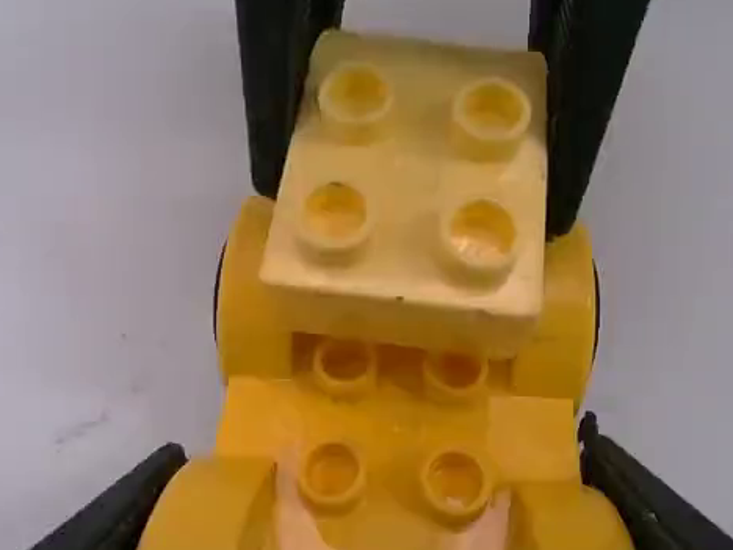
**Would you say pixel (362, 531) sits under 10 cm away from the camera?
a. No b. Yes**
b. Yes

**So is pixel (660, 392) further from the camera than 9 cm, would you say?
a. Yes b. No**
a. Yes

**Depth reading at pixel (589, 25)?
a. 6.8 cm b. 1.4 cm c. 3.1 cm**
a. 6.8 cm

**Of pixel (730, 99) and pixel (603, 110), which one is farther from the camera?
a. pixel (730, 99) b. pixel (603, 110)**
a. pixel (730, 99)

